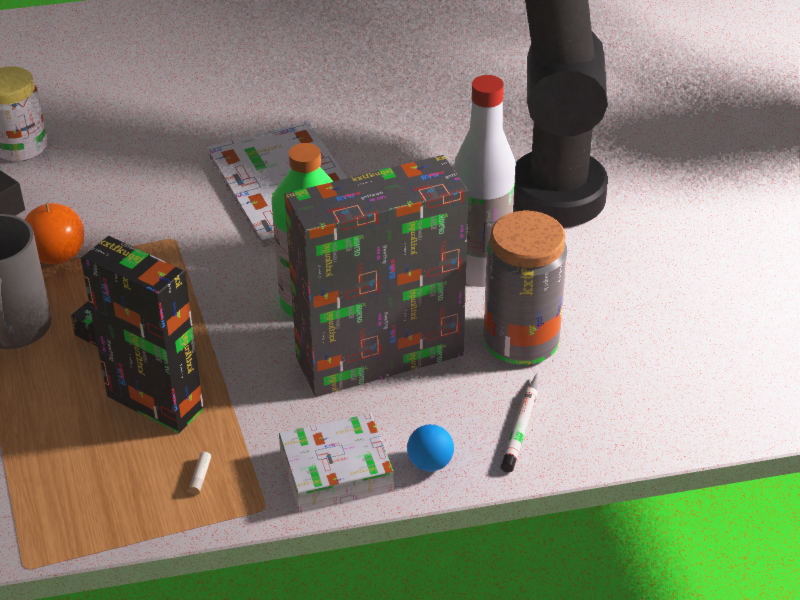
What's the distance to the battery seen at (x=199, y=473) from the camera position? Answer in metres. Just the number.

1.39

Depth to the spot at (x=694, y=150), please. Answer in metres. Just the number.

1.76

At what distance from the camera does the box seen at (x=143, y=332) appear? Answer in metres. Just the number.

1.37

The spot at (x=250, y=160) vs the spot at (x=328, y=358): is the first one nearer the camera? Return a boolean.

False

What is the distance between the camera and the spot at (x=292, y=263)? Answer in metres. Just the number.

1.42

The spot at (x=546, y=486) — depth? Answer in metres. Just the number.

1.39

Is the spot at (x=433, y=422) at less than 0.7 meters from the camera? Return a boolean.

False

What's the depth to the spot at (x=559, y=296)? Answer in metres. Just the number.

1.46

